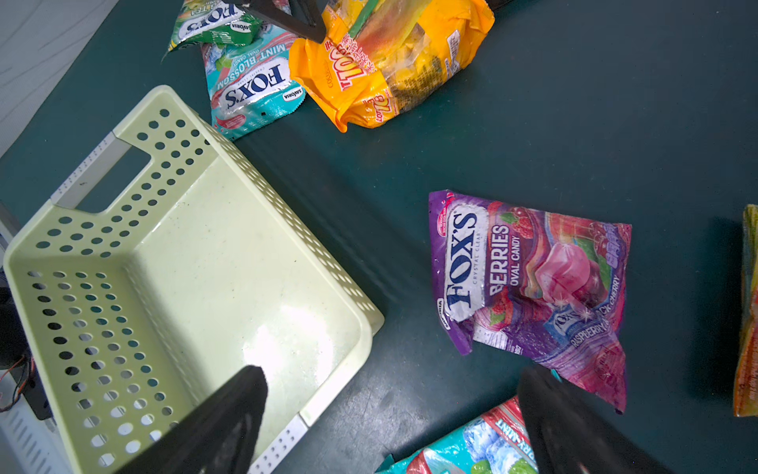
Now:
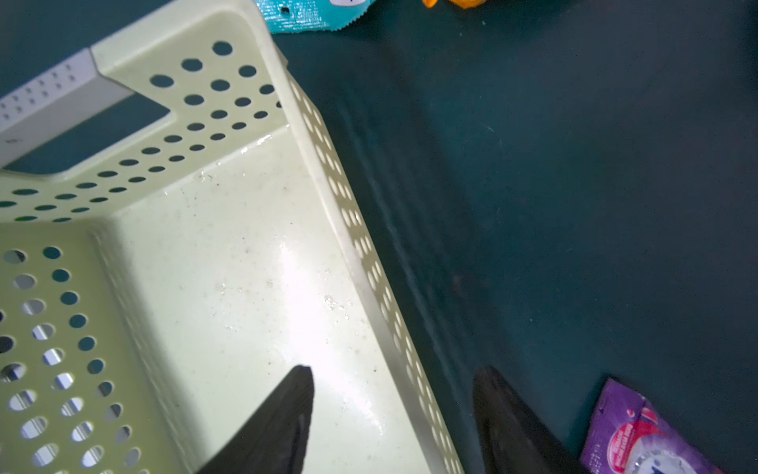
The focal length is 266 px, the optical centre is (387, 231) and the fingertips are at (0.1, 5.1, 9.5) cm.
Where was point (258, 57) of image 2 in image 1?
[183, 114]
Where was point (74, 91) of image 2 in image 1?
[106, 149]
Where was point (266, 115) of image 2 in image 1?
[202, 151]
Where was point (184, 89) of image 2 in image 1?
[154, 140]
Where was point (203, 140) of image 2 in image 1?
[173, 175]
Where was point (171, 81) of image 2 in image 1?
[146, 135]
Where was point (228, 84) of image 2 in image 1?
[174, 133]
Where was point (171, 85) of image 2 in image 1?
[147, 138]
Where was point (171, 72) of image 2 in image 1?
[145, 130]
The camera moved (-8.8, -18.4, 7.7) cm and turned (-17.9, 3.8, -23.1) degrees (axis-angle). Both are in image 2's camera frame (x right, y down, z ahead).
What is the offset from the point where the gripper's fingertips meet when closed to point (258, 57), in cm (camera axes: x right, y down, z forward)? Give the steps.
Same point in image 1: (183, 114)
Lens distortion: small
With the camera's turn undone = (183, 114) rotated by (17.9, -3.8, 23.1) degrees = (193, -128)
Shift in y = -128 - 57 = -185 px
Pixels from centre = -128 - 231 = -359 px
Depth = (focal length × move down - pixels from centre × move ahead) / shift = (266 × (-18.4) - (-359) × 7.7) / (-185) = (-4894.4 - (-2764.3)) / (-185) = -2130.1 / (-185) = 11.5 cm
Right of the camera ≈ -5.6 cm
Down from the camera ≈ -7.0 cm
Offset = (right, down, depth) - fingertips = (-5.6, -7.0, 11.5) - (0.1, 5.1, 9.5) = (-5.7, -12.1, 2.0) cm
Is that point where the fingertips would close? no
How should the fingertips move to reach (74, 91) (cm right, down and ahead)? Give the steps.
Same point in image 1: (106, 149)
Lens distortion: small
With the camera's turn undone = (106, 149) rotated by (17.9, -3.8, 23.1) degrees = (77, -125)
Shift in y = -125 - 91 = -216 px
Pixels from centre = -125 - 231 = -356 px
Depth = (focal length × move down - pixels from centre × move ahead) / shift = (266 × (-18.4) - (-356) × 7.7) / (-216) = (-4894.4 - (-2741.2)) / (-216) = -2153.2 / (-216) = 10.0 cm
Right of the camera ≈ -11.9 cm
Down from the camera ≈ -4.9 cm
Offset = (right, down, depth) - fingertips = (-11.9, -4.9, 10.0) - (0.1, 5.1, 9.5) = (-12.0, -10.0, 0.5) cm
Is that point where the fingertips would close? no
